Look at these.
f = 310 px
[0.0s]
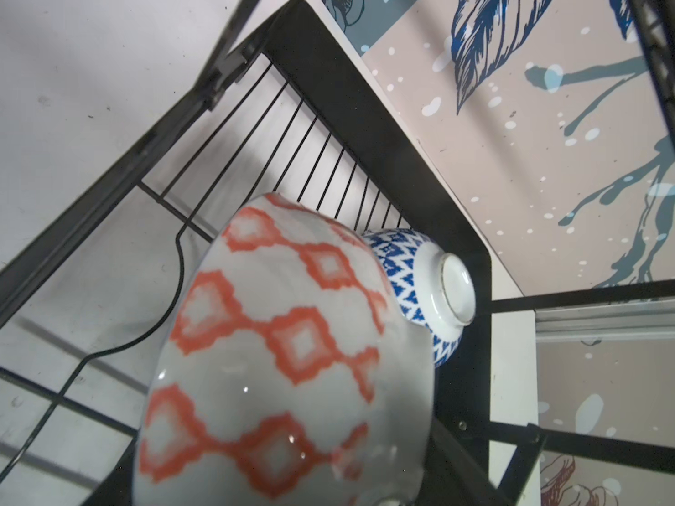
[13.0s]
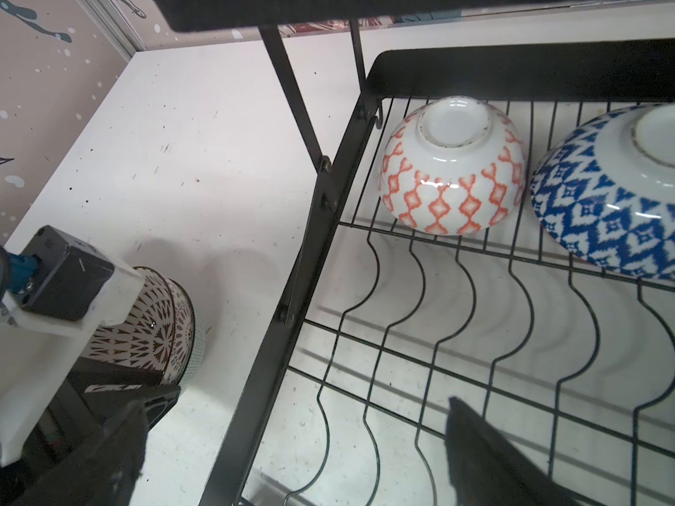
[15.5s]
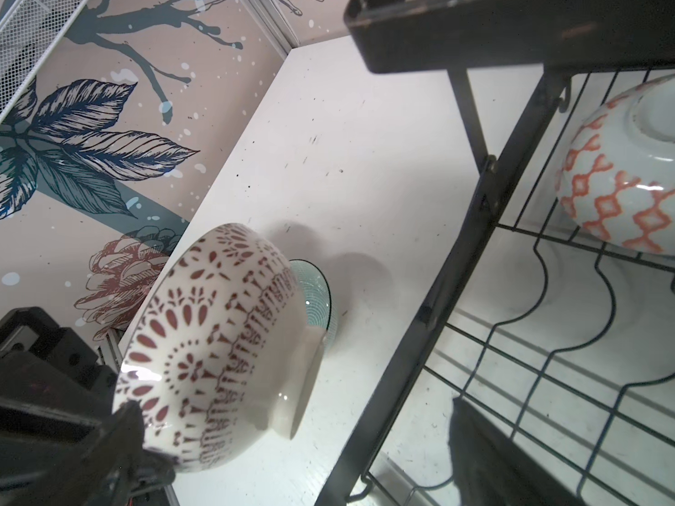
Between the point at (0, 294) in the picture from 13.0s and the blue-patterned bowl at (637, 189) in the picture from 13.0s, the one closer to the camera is the point at (0, 294) in the picture from 13.0s.
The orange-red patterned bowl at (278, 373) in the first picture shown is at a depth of 2.4 inches.
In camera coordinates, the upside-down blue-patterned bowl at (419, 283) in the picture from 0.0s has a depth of 8.7 inches.
